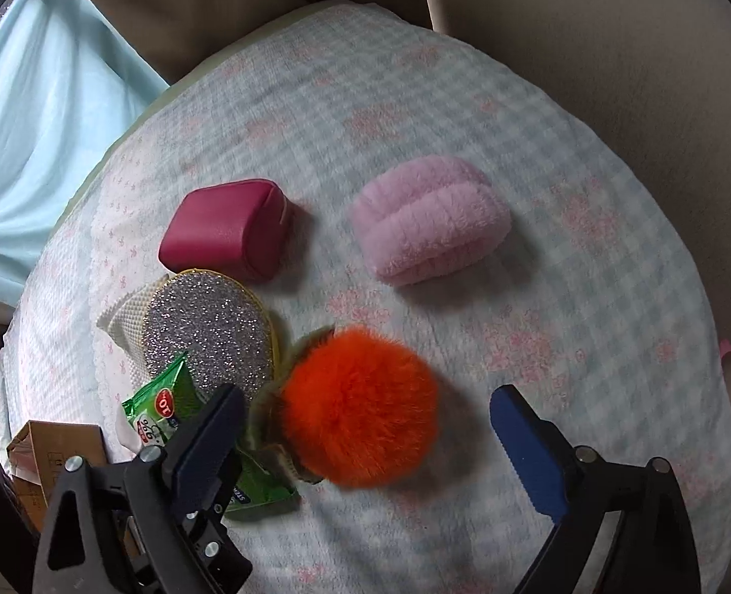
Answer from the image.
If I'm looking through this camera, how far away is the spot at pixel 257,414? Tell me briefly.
Roughly 128 millimetres.
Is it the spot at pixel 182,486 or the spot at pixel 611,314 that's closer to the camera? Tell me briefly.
The spot at pixel 182,486, it seems.
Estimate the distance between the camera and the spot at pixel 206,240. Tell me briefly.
The camera is 183 millimetres from the spot at pixel 206,240.
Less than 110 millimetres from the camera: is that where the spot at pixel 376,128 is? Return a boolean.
false
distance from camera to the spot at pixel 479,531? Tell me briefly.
About 121 millimetres from the camera.
